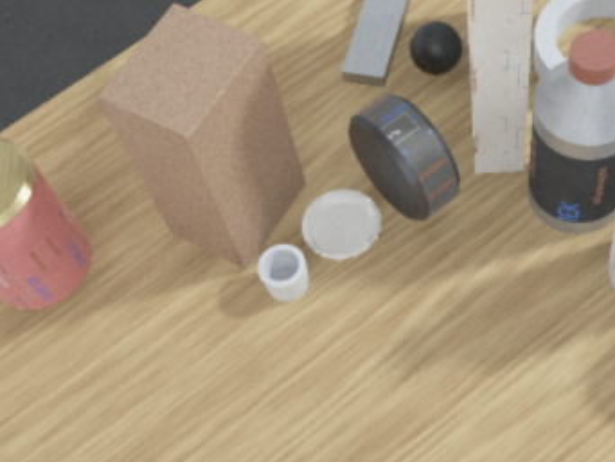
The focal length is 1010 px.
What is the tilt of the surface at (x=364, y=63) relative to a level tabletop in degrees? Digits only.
1

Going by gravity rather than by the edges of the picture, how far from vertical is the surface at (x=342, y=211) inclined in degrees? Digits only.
88

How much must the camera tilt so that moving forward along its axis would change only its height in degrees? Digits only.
32

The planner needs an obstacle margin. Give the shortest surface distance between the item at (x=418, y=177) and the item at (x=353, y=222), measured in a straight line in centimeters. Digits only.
0.9

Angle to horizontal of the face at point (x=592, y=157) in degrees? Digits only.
90

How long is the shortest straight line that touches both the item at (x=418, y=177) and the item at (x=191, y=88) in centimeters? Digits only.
3.7

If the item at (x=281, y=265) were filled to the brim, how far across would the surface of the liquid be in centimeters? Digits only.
2.4

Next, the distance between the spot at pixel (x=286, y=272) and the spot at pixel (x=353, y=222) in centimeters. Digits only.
6.0

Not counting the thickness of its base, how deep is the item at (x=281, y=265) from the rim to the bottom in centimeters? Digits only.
2.0

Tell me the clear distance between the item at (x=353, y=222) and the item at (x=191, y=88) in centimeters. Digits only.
1.6

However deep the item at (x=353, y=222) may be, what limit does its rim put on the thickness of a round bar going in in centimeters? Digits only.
5.0

